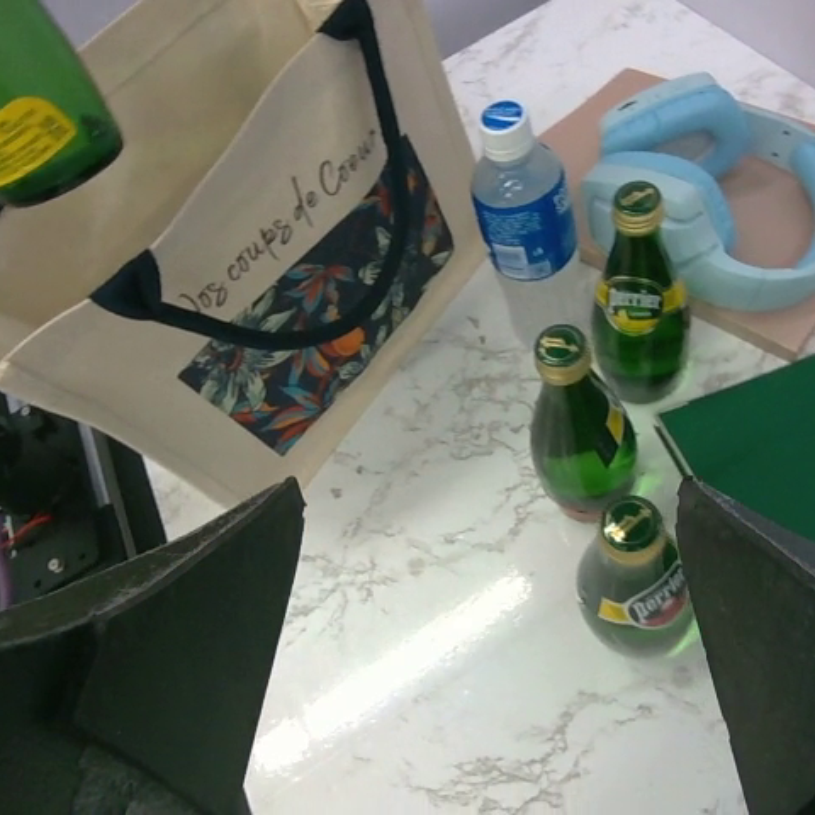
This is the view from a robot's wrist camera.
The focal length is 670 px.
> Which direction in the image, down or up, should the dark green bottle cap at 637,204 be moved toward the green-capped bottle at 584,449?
down
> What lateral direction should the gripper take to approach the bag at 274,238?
left
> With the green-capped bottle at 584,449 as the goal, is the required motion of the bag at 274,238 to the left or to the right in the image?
right
